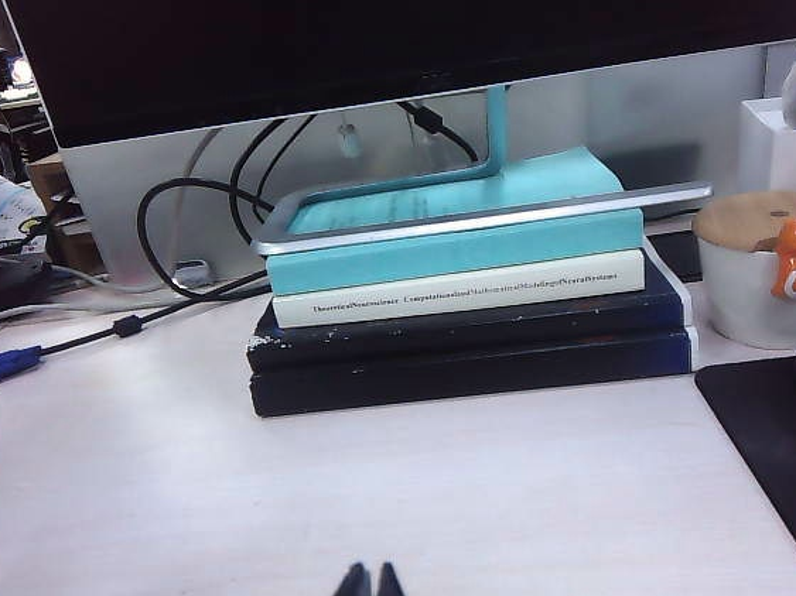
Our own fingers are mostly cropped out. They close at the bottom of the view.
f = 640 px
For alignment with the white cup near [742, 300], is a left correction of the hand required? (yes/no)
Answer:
no
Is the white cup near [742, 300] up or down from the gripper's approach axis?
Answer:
down
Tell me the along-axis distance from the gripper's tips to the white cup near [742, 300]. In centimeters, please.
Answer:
30.3
